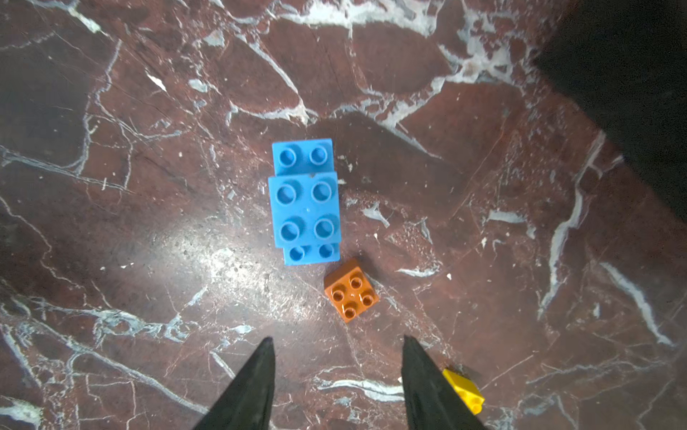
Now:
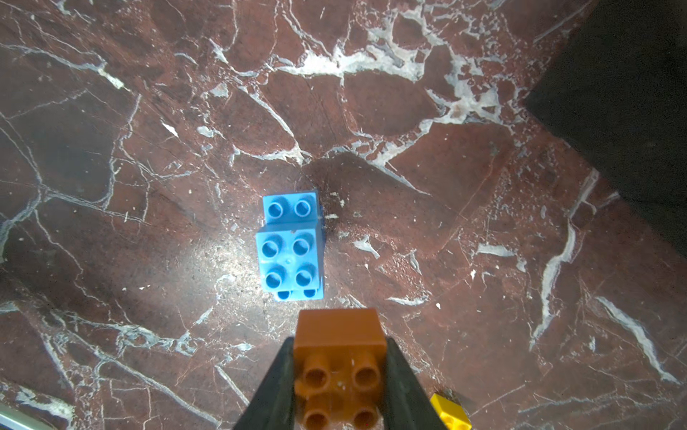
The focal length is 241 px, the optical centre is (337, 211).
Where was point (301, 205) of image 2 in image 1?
[316, 152]
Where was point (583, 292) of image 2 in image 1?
[588, 258]
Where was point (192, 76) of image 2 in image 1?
[183, 21]
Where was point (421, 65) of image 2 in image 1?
[433, 18]
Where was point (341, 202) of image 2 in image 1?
[350, 166]
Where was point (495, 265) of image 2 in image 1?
[506, 232]
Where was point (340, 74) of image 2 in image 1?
[349, 25]
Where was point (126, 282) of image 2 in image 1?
[105, 260]
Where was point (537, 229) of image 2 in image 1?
[547, 194]
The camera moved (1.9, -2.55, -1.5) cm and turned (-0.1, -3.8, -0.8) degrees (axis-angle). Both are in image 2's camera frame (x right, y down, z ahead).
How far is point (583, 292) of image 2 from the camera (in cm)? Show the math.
In image 1: (588, 258)
Lens distortion: small
Corrected for the turn = (588, 258) rotated by (0.1, 3.8, 0.8) degrees = (623, 265)
Parallax in x = 623 - 583 = 40 px
Pixels from centre = 623 - 337 = 286 px
Depth = (focal length * move right - pixels from centre * move ahead) / parallax = (241 * 1.9 - 286 * (-1.5)) / 40 = (457.9 - (-429)) / 40 = 886.9 / 40 = 22.2 cm
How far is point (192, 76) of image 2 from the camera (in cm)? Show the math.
In image 1: (183, 21)
Lens distortion: small, but non-square pixels can throw off triangulation
Estimated depth: about 18.5 cm
